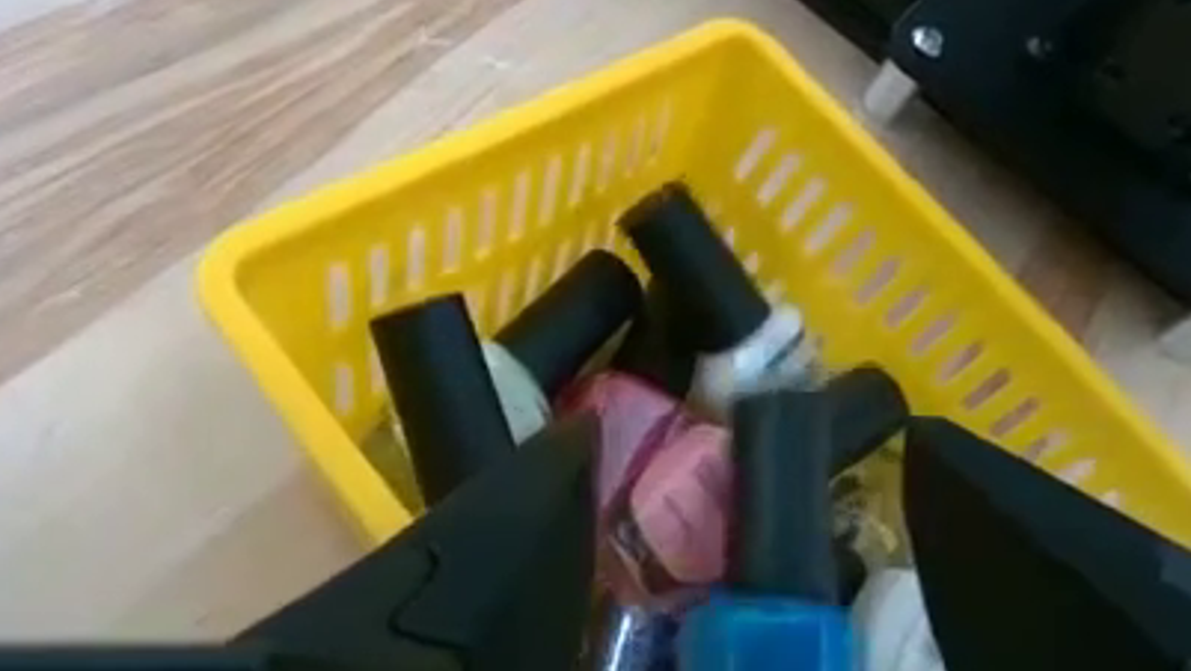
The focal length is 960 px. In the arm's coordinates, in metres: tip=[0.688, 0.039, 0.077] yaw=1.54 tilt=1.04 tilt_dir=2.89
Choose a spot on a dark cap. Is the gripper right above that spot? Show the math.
Dark cap: at (779, 500)
Where the gripper would land: (638, 572)
Error right in the image ~ 0.013 m
Error up in the image ~ 0.004 m
Image right, in the arm's axes = (cos(yaw), sin(yaw)) = (cos(1.54), sin(1.54)) = (0.031, 1.000)
Image up, in the arm's axes = (-sin(yaw), cos(yaw)) = (-1.000, 0.031)
Move = error right * image right + error up * image up = 0.013 * (0.031, 1.000) + 0.004 * (-1.000, 0.031) = (-0.004, 0.013) m
New position = tip + move = (0.688, 0.039) + (-0.004, 0.013) = (0.684, 0.052) m
Distance to move = sqrt((-0.004)**2 + 0.013**2) = 0.014 m
Lined up (within 0.02 m)? 0.014 < 0.02, so yes
